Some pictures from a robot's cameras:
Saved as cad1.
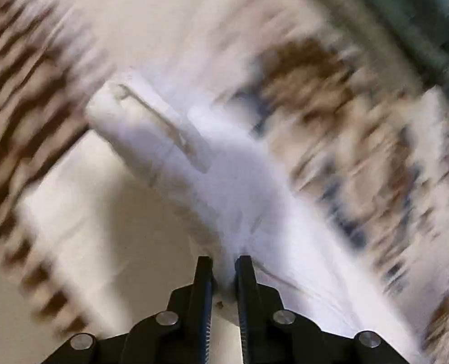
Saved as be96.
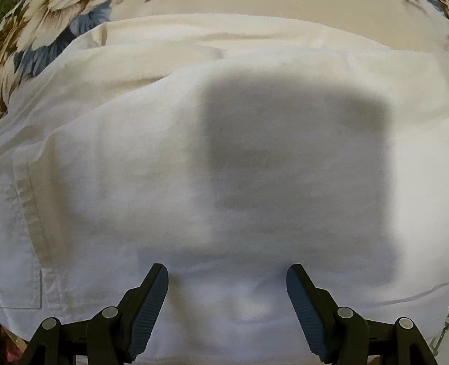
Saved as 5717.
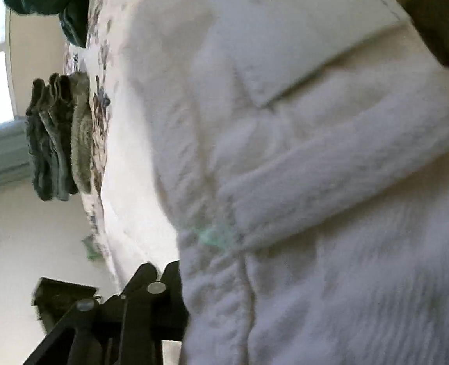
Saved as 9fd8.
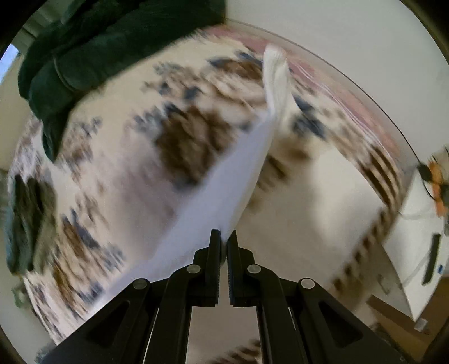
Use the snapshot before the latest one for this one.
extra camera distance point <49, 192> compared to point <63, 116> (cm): 11.5
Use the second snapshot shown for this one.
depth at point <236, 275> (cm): 11.5
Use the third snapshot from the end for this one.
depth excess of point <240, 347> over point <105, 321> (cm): 5.6
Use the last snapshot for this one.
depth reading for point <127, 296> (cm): 5.5
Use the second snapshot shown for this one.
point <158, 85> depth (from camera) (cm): 11.6
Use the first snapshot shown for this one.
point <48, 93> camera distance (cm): 21.1
